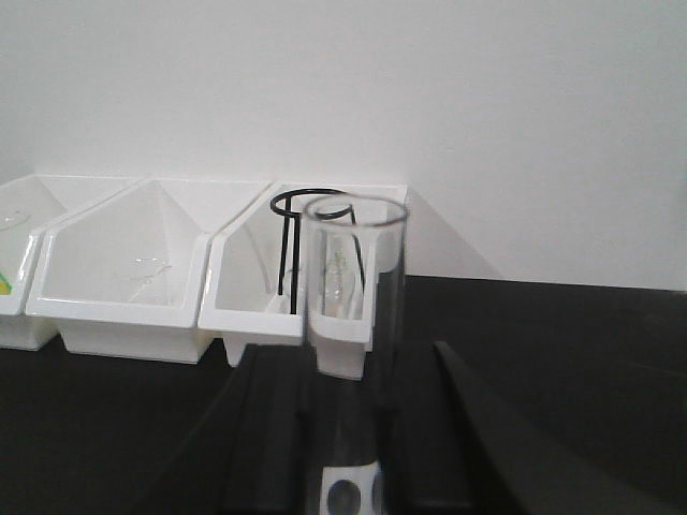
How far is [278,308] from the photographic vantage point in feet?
1.85

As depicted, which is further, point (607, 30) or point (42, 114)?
point (42, 114)

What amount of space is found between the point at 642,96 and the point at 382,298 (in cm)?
53.6

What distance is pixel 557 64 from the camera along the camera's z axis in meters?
0.53

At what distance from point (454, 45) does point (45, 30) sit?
0.46 metres

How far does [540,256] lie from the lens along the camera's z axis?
607mm

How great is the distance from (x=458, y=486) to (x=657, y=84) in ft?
1.87

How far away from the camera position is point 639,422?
403 mm

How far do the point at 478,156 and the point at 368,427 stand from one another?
52.2cm

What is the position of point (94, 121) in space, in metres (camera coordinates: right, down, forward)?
(-0.294, -0.142, 0.638)

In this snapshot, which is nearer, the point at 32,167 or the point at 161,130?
the point at 161,130

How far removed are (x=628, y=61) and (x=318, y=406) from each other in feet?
1.81

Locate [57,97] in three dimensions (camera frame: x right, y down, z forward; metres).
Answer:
(-0.337, -0.170, 0.634)

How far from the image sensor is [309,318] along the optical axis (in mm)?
102

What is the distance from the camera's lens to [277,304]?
1.880 ft

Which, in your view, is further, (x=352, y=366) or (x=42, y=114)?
(x=42, y=114)

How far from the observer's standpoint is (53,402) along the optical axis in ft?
1.43

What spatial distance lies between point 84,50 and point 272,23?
8.80 inches

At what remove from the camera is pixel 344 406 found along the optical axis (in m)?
0.09

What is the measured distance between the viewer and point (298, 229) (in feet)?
1.62

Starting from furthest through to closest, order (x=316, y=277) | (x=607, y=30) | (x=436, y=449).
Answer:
(x=607, y=30) → (x=316, y=277) → (x=436, y=449)

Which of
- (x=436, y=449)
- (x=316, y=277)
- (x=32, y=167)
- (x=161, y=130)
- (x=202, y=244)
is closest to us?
(x=436, y=449)

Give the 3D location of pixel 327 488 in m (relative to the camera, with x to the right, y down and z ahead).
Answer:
(-0.003, 0.044, 0.095)
